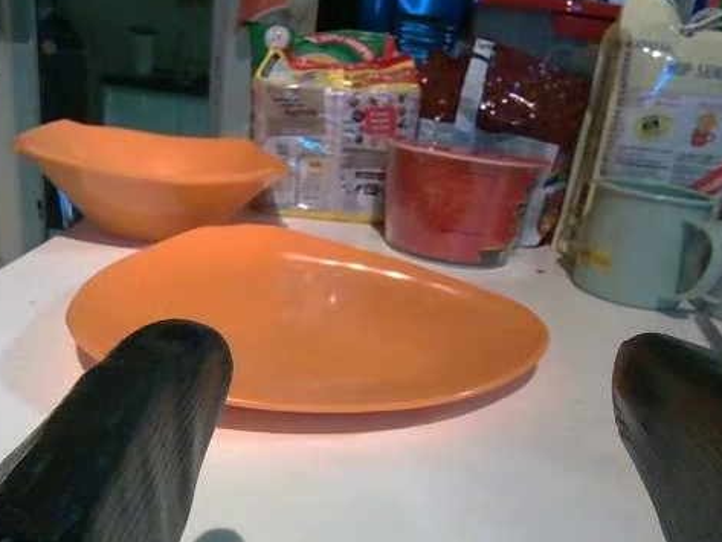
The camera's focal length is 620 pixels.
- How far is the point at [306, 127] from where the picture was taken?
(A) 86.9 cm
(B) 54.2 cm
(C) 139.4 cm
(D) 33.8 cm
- B
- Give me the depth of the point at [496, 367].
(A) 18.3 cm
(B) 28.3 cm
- B
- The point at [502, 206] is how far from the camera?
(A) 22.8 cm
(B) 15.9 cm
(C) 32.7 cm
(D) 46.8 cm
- D
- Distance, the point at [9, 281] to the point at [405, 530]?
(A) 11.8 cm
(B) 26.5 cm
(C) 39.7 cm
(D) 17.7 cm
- B
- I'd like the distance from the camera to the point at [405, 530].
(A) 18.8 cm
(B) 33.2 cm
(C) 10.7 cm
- A
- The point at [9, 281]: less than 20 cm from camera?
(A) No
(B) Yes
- A
